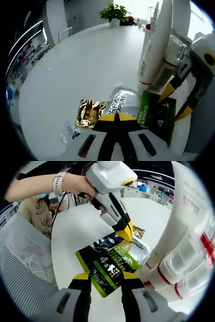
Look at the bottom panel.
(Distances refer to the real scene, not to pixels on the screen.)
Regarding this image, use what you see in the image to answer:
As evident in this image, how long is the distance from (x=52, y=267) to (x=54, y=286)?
50 mm

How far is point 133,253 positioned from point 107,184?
0.144 meters

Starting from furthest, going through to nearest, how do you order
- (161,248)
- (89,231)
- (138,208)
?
(138,208) → (89,231) → (161,248)

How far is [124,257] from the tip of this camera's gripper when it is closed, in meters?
0.036

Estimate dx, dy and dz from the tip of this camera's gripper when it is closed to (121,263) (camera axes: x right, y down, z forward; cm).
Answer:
(1.8, -1.1, 0.5)

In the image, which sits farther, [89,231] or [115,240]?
[89,231]

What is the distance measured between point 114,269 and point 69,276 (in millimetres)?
89

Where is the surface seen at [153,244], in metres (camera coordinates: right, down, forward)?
(0.134, 0.008, 0.170)

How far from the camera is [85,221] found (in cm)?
24.7

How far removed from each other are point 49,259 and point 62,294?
0.472ft

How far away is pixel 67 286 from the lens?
0.099 metres

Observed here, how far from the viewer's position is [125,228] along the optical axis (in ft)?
0.467

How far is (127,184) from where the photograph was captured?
0.092m

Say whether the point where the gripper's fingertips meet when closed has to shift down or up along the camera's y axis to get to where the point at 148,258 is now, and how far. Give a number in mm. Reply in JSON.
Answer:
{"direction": "up", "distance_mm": 27}

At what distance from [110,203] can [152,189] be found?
18.230 feet

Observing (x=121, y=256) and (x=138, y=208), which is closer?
(x=121, y=256)

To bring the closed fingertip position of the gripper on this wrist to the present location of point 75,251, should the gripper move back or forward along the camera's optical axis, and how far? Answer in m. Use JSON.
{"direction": "forward", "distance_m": 0.029}

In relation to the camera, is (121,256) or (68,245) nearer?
(121,256)

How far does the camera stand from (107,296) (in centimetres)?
9.2

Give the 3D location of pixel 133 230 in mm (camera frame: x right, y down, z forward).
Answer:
(84, -33, 209)

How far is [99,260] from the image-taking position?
0.138 metres

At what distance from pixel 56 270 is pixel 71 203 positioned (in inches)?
68.06

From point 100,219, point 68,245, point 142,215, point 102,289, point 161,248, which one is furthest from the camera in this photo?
point 142,215

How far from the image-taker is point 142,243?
172 millimetres

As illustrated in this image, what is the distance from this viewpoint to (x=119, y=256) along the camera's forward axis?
0.143 m

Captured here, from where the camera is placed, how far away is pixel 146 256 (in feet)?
0.476

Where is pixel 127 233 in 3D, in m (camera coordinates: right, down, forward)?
(0.045, -0.017, 0.146)
